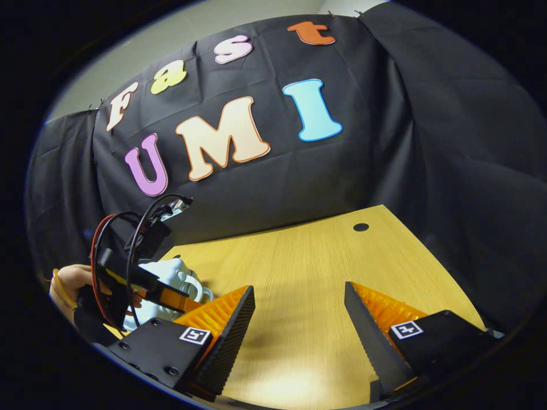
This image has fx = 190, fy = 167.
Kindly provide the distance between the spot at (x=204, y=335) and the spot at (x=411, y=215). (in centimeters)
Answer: 96.9 centimeters
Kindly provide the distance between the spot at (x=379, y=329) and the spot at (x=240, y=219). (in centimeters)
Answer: 77.0 centimeters
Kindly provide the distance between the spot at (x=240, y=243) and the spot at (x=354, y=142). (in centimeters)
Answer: 68.4 centimeters
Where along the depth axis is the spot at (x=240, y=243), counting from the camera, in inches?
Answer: 30.8 inches
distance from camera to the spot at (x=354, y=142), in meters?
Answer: 0.642 meters
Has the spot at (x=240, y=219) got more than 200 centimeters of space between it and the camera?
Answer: No
